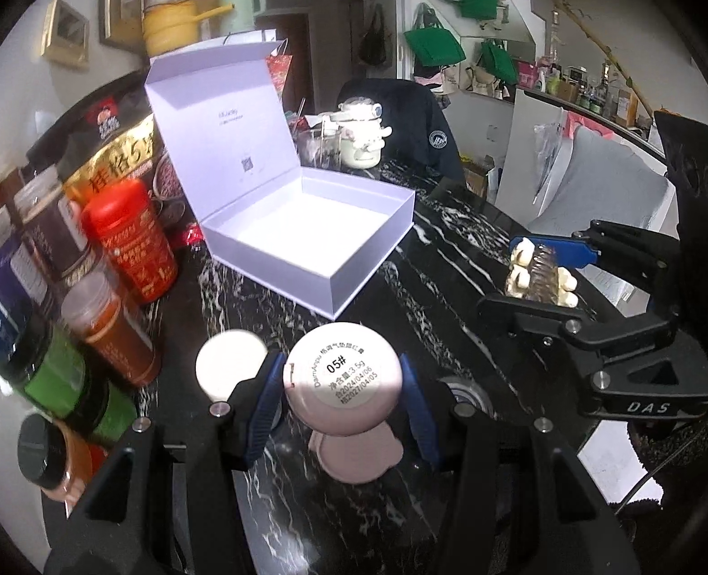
more distant: pixel [227, 435] or the pink compact at pixel [345, 376] - the pink compact at pixel [345, 376]
range to pixel [462, 82] - 169.6 cm
true distance the pink compact at pixel [345, 376] to pixel [462, 82] - 251.0 cm
distance camera to pixel [310, 252] - 36.1 cm
depth of pixel [147, 267] - 25.3 cm
sensor-to-pixel [148, 321] distance - 26.4 cm
spatial distance pixel [370, 397] to pixel [227, 435] - 5.9 cm
